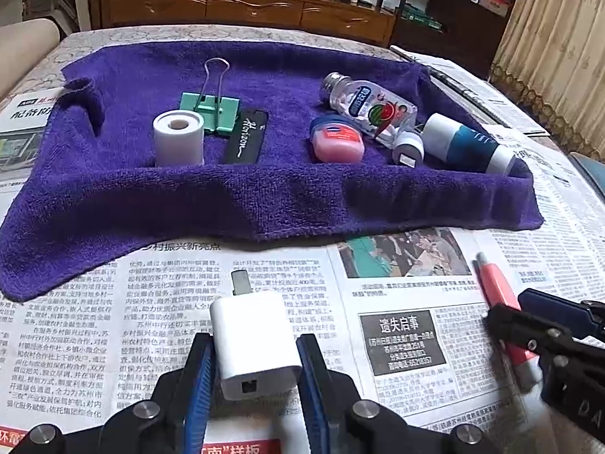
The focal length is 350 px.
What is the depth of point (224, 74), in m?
0.29
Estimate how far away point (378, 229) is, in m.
0.19
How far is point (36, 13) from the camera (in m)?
1.30
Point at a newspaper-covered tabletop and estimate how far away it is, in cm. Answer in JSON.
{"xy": [45, 372], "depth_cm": 11.9}
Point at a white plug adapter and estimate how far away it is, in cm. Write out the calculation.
Pixel: (254, 346)
Opposite edges: (213, 338), (292, 329)
Apparent size = √((292 - 213)² + (338 - 329)²) = 80 px
Physical size ≈ 2.5 cm
Distance from the camera = focal length · physical size / apparent size = 350 · 2.5 / 80 = 10.9 cm
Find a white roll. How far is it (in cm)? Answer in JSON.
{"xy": [178, 137], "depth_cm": 17.4}
